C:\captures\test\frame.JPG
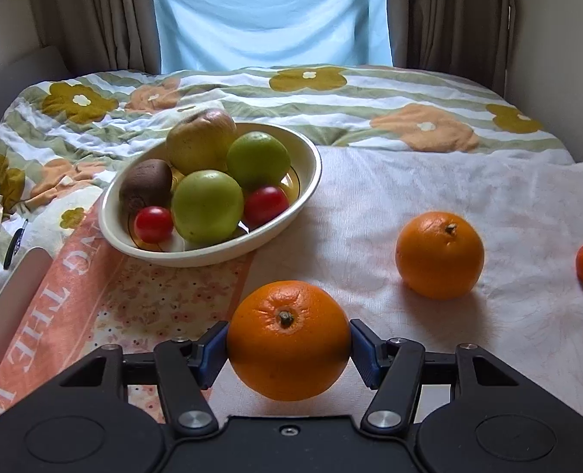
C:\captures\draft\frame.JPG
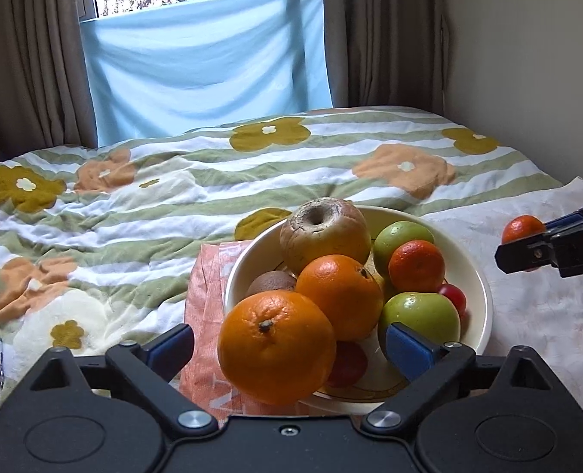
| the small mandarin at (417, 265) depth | 19.7 cm |
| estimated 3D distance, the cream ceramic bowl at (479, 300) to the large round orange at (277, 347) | 16.2 cm |
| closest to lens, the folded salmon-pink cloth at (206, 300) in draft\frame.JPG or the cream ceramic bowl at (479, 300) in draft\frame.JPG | the cream ceramic bowl |
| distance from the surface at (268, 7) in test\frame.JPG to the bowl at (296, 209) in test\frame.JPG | 144.7 cm |
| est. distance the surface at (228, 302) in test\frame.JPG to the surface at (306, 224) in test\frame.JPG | 8.9 cm |
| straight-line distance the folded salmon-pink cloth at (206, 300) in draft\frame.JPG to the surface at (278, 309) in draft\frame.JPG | 12.6 cm |
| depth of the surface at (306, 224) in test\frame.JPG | 25.5 cm |
